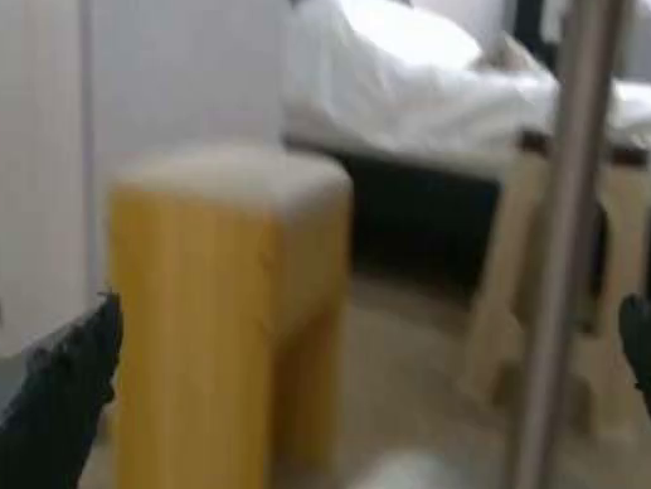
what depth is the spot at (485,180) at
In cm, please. The spot at (485,180) sits about 194.3 cm away.
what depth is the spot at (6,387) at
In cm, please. The spot at (6,387) sits about 8.9 cm away.
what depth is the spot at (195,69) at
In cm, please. The spot at (195,69) sits about 119.4 cm away.
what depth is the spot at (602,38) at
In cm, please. The spot at (602,38) sits about 76.6 cm away.
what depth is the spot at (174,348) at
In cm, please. The spot at (174,348) sits about 80.0 cm away.
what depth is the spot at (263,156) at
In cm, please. The spot at (263,156) sits about 100.4 cm away.
